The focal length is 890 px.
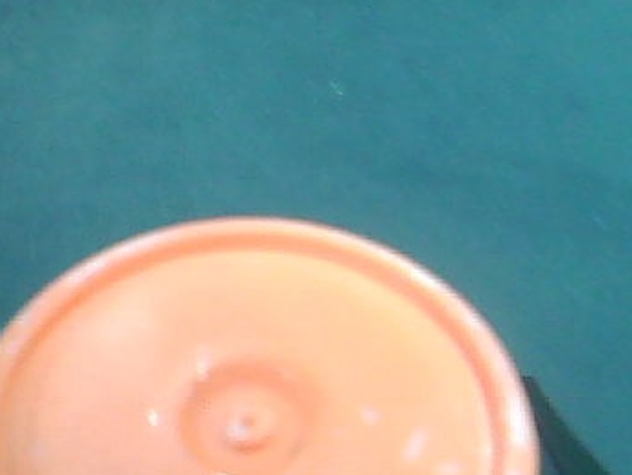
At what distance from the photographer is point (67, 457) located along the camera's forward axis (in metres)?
0.085

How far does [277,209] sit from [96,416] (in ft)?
1.334

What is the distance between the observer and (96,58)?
56.1cm

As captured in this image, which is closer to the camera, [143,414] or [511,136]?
[143,414]

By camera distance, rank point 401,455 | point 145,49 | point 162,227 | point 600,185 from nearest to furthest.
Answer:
point 401,455, point 162,227, point 600,185, point 145,49

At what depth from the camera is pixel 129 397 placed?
89 mm

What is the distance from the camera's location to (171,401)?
8.9cm

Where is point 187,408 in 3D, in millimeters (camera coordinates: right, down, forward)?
(-13, 17, 88)

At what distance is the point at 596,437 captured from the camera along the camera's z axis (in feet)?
1.386

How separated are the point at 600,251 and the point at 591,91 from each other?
12.5 cm

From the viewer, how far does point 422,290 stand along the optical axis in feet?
0.329

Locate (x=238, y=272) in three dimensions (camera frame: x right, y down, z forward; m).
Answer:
(-0.009, 0.004, 0.100)

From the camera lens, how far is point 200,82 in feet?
1.811

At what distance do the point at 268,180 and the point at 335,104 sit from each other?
0.245 feet

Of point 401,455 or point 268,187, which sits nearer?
point 401,455

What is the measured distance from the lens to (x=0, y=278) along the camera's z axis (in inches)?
17.92

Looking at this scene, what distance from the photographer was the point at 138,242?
0.340 feet

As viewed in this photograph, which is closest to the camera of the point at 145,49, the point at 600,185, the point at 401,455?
the point at 401,455

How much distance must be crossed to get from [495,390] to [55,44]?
0.529 m

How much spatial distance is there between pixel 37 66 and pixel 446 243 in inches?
10.97

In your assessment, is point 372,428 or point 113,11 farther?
point 113,11

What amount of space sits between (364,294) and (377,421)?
0.59 inches

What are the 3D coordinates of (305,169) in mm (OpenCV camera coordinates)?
(-6, -39, 512)
